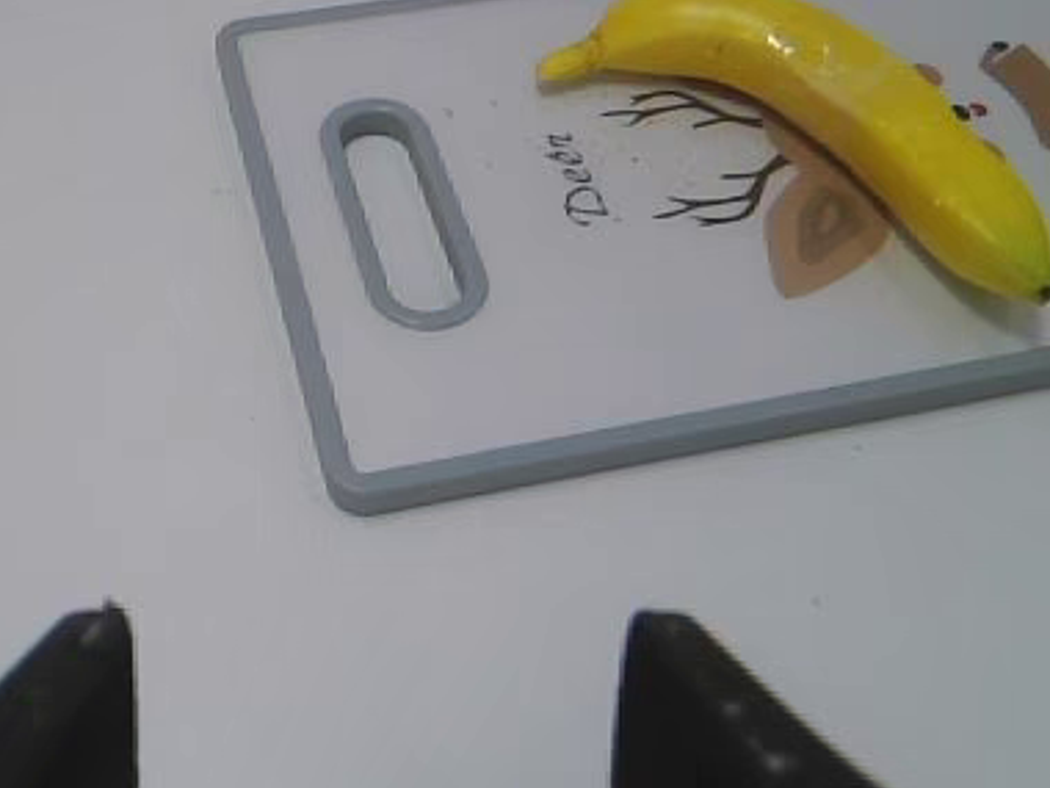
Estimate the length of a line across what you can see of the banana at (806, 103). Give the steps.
Real span ≈ 16.1 cm
Edges: (610, 12), (1041, 212)
Span in pixels = √((1041 − 610)² + (212 − 12)²) = 475 px
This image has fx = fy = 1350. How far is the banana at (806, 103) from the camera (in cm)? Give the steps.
Distance from the camera = focal length × real span ÷ span in pixels = 1350 × 16.1 ÷ 475 = 45.8 cm
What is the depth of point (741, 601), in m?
0.378
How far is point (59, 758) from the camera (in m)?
0.094
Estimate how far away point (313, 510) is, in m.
0.396
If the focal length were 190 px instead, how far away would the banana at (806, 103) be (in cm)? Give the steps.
Distance from the camera = focal length × real span ÷ span in pixels = 190 × 16.1 ÷ 475 = 6.4 cm
